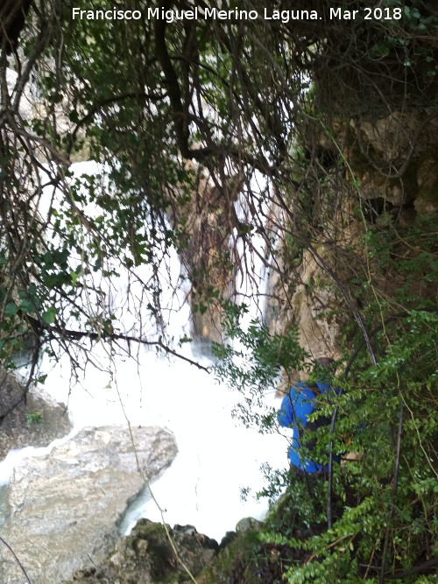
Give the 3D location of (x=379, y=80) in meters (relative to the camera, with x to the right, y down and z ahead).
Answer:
(0.98, -1.29, 3.18)

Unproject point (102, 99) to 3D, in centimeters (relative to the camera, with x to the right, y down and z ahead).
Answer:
(-58, -96, 259)

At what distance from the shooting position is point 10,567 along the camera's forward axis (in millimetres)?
4641

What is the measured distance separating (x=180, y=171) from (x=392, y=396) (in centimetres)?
189

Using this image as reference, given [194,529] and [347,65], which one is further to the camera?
[194,529]

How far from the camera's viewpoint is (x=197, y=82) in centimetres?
270

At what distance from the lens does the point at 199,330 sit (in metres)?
8.84

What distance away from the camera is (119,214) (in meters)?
2.78

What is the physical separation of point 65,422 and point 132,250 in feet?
18.4

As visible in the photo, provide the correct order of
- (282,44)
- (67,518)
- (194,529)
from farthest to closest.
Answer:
(67,518) → (194,529) → (282,44)

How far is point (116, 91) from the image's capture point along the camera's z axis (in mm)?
2914

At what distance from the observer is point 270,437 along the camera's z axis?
6129mm

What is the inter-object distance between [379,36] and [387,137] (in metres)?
1.07

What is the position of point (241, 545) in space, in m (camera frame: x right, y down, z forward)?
(0.14, 1.53, 3.16)

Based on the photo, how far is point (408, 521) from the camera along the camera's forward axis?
1784mm

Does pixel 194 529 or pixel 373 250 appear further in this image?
pixel 194 529

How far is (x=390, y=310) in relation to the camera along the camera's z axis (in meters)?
2.74

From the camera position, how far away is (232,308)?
118 inches

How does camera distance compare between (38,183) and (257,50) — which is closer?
(38,183)

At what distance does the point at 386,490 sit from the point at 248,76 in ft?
6.82

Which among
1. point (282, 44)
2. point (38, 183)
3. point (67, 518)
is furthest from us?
point (67, 518)

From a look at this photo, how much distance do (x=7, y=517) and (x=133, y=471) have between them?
54.3 inches

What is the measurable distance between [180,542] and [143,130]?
9.26 feet
